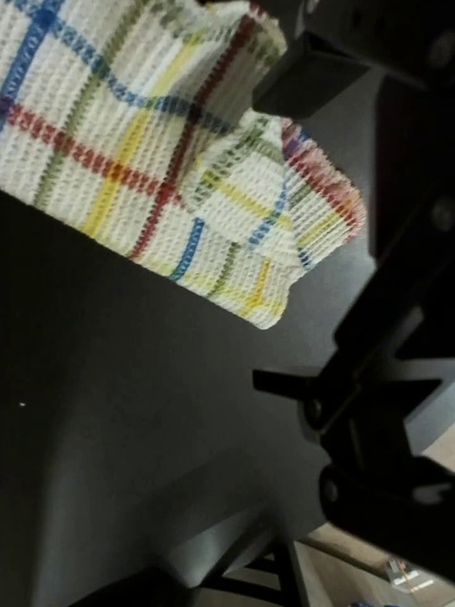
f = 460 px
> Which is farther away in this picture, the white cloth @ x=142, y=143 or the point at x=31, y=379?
point at x=31, y=379
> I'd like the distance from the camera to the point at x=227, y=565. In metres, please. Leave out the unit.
0.642
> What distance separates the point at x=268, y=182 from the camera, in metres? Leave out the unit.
0.260
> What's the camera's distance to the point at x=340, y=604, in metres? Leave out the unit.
1.980
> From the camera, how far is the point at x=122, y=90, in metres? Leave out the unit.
0.231
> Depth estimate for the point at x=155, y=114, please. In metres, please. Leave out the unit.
0.244
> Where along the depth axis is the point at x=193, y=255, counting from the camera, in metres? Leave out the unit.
0.279
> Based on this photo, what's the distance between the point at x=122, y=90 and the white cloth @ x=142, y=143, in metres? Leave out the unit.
0.027
